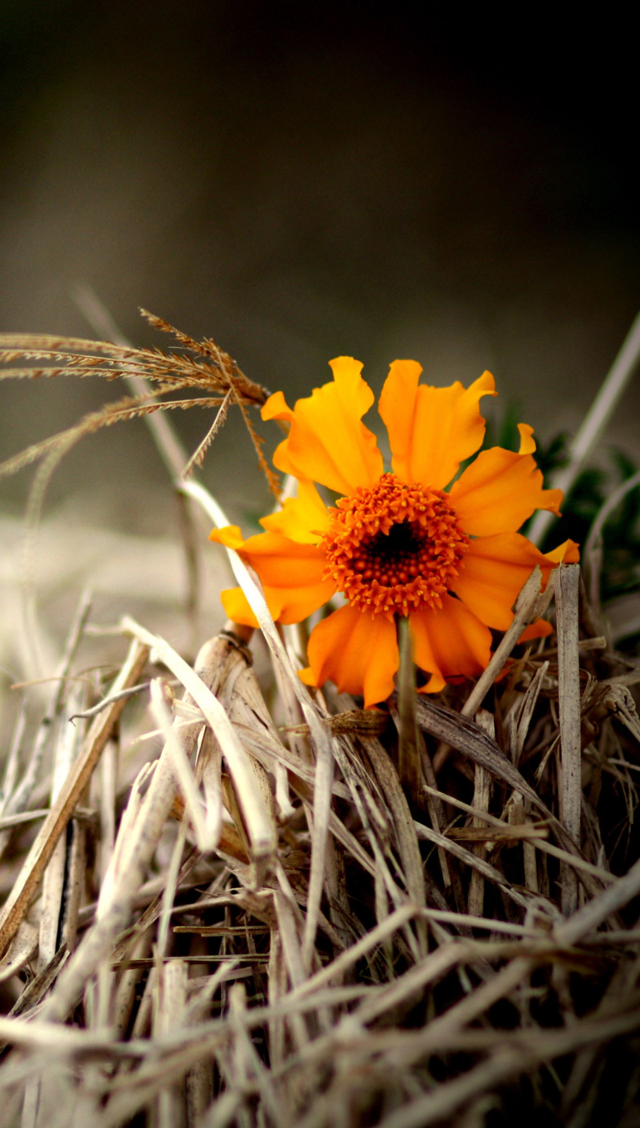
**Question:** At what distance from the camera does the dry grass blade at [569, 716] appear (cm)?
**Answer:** Roughly 8.5 cm.

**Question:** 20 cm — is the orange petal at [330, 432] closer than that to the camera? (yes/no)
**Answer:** yes

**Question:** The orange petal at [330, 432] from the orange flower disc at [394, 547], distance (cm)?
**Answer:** Roughly 1.7 cm.

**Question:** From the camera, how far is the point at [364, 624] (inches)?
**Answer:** Maybe 3.4 in.

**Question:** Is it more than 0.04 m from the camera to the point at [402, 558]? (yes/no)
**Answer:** yes

